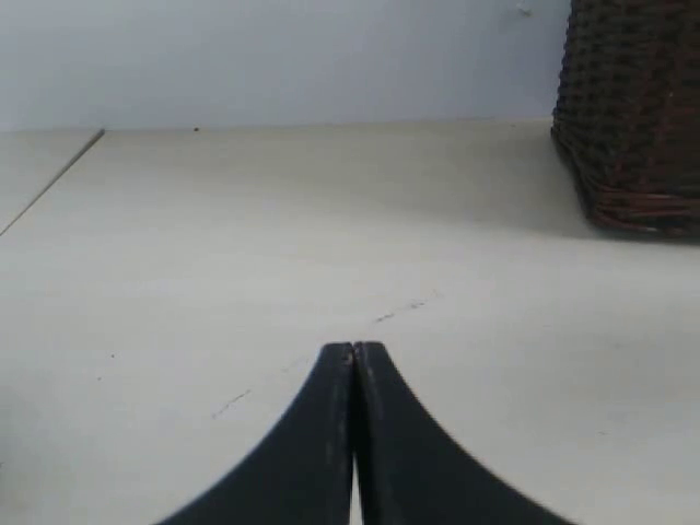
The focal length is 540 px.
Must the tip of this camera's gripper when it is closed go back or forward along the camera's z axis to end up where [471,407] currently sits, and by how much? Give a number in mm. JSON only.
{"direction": "forward", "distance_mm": 196}

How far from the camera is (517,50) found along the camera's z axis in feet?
2.019

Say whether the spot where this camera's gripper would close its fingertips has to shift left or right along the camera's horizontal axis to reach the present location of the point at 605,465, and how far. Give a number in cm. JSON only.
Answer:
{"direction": "right", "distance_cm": 13.1}

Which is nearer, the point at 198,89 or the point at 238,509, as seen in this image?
the point at 238,509

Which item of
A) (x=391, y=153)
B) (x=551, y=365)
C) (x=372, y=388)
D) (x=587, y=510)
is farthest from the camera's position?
(x=391, y=153)

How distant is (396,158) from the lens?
59.1cm

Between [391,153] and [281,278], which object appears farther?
[391,153]

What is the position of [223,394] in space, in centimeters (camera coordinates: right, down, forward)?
(-7.7, 9.7, 33.6)

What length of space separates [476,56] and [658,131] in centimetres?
28.2

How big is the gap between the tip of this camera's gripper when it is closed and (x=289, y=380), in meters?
0.232

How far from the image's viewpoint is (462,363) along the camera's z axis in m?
0.343

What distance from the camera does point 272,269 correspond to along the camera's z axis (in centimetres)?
43.8

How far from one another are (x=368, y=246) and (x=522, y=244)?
0.417 ft

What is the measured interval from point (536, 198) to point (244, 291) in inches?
11.00

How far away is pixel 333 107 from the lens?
67.2 centimetres

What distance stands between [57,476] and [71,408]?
4.7 cm

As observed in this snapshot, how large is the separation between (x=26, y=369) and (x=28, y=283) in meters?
0.104

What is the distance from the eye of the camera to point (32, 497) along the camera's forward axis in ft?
0.944

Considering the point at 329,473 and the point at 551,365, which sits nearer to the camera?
the point at 329,473

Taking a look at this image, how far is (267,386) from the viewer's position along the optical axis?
1.110ft

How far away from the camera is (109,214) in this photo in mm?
528

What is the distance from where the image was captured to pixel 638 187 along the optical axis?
413 mm

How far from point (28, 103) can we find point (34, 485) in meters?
0.568

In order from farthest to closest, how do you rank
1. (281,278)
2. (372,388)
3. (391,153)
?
(391,153)
(281,278)
(372,388)

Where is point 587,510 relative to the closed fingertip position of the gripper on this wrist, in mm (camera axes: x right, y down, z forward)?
(114, 100, 143)

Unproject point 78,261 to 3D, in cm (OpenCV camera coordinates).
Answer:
(-23.1, 2.0, 46.6)

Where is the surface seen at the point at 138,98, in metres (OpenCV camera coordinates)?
(-0.266, -0.177, 0.687)
